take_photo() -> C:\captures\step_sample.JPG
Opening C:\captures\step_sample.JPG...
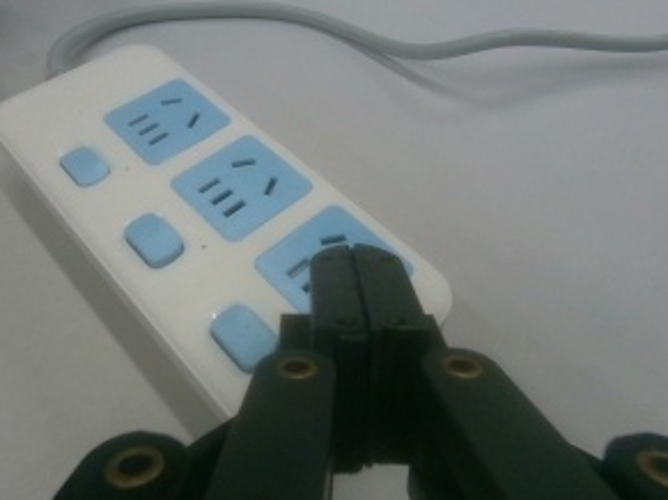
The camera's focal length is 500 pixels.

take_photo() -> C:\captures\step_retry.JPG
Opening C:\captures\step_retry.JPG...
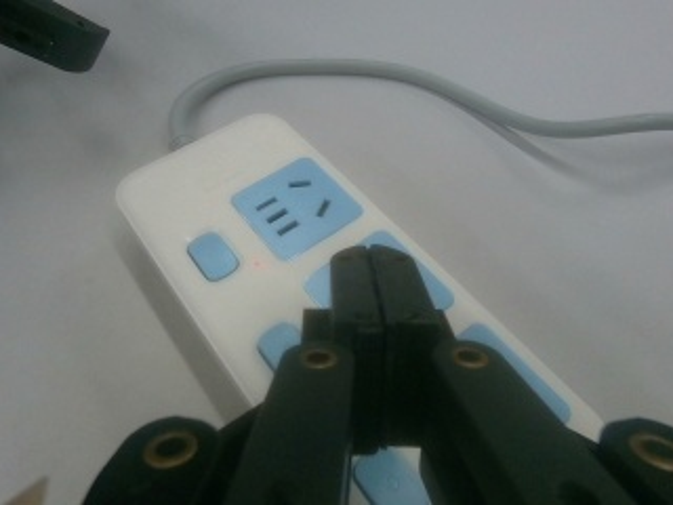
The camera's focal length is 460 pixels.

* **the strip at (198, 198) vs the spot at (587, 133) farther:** the spot at (587, 133)
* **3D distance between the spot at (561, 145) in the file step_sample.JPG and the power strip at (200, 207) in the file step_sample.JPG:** 6.3 inches
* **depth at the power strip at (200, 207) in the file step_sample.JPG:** 6.0 inches
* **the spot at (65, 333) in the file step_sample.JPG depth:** 6.2 inches
